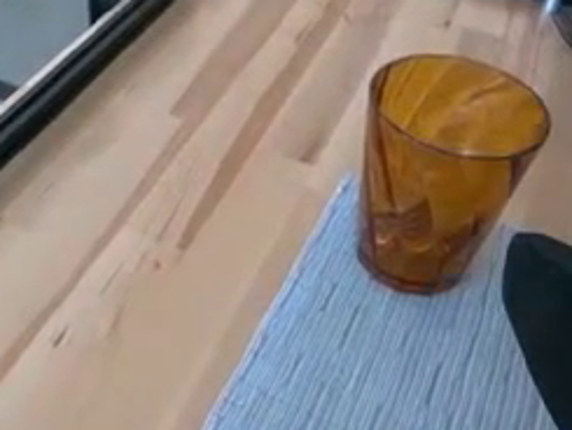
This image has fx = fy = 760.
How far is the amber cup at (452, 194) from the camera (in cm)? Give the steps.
True size: about 13.2 cm
Opposite edges: (445, 287), (463, 59)
Apparent size = sqrt((463 - 445)^2 + (287 - 59)^2) = 229 px
Distance = focal length * true size / apparent size = 760 * 13.2 / 229 = 43.8 cm
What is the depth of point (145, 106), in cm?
58.4
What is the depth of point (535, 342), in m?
0.100
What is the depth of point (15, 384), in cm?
39.5
